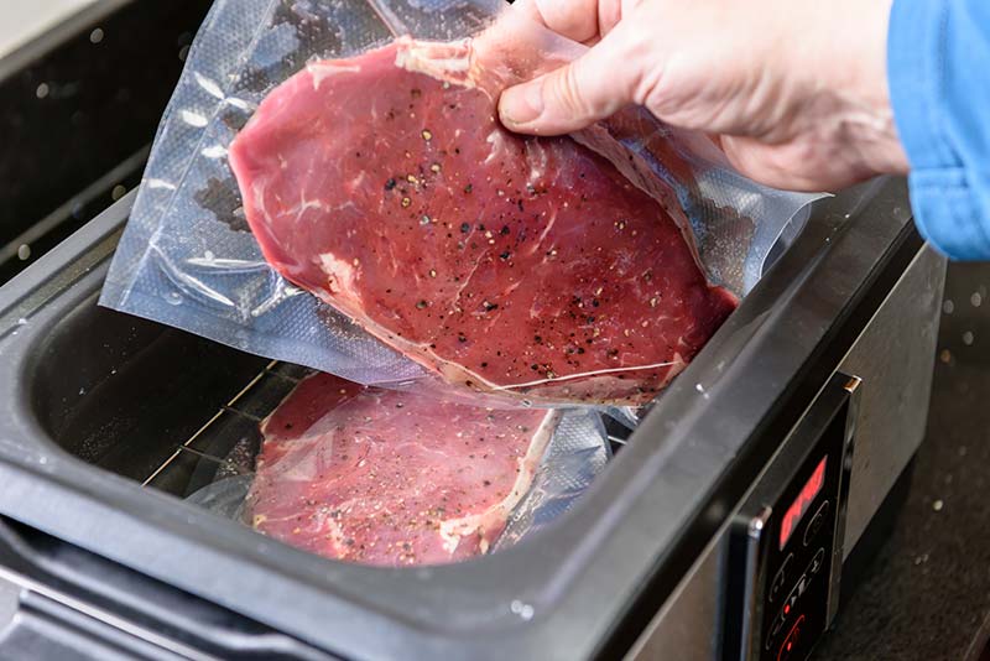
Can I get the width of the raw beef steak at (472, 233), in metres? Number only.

0.099

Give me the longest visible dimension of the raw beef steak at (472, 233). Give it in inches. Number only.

8.0

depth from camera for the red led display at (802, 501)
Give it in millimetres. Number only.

769

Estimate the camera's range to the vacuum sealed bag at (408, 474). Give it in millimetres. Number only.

828

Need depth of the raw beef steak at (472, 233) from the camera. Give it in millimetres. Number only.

799

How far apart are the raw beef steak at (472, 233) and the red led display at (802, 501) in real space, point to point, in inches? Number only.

6.7

